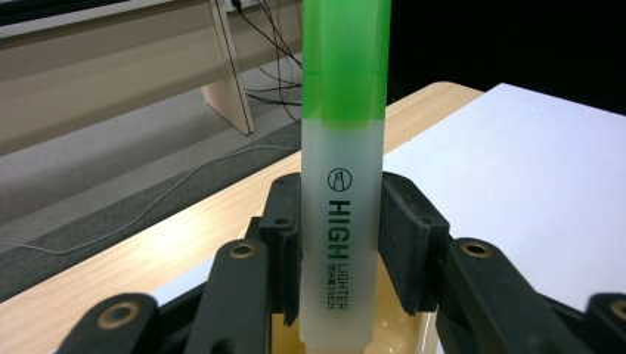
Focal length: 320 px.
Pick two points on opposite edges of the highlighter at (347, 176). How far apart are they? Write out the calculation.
True size ~ 2.2 cm
Endpoints: (301, 176), (381, 177)
Size in the image = sqrt((381 - 301)**2 + (177 - 176)**2) = 80 px
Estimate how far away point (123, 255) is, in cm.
30.7
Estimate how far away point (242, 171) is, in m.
1.501
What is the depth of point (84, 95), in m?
1.200
